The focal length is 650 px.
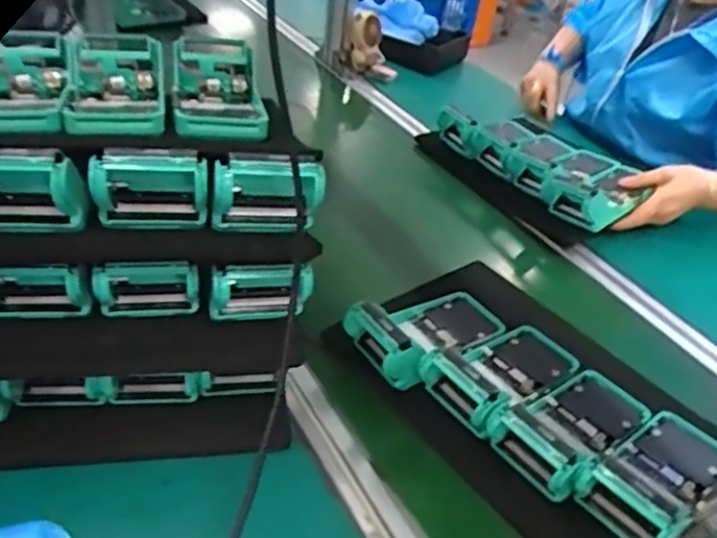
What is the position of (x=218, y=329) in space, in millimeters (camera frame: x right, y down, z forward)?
(-115, 49, 530)

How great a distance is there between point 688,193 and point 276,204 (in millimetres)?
646

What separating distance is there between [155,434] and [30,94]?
30.8 cm

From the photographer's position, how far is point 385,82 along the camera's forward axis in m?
1.251

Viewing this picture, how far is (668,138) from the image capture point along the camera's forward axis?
1048 millimetres

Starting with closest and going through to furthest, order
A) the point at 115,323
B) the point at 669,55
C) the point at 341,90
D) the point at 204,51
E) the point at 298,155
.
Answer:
the point at 298,155, the point at 115,323, the point at 204,51, the point at 669,55, the point at 341,90

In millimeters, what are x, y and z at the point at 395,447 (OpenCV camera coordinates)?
(33, 157, 570)

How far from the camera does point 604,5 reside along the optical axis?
1206 millimetres

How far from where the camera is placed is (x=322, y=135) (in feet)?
4.218

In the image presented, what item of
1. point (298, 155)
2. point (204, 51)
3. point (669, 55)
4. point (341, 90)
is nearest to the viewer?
point (298, 155)

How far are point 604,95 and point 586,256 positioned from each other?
0.403 meters

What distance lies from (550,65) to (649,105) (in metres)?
0.257

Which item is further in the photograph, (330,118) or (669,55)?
(330,118)

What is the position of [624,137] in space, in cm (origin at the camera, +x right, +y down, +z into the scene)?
(43.9, -21.6, 107.6)

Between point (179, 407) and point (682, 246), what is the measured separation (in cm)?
88.0

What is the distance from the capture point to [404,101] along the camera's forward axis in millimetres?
1321

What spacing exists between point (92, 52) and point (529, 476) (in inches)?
21.04

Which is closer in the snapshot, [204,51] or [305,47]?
[204,51]

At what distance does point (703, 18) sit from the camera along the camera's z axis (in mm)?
993

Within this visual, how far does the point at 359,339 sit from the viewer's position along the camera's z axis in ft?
2.151

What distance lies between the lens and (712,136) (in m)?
1.012

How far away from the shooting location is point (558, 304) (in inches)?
36.35

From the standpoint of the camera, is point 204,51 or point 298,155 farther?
point 204,51
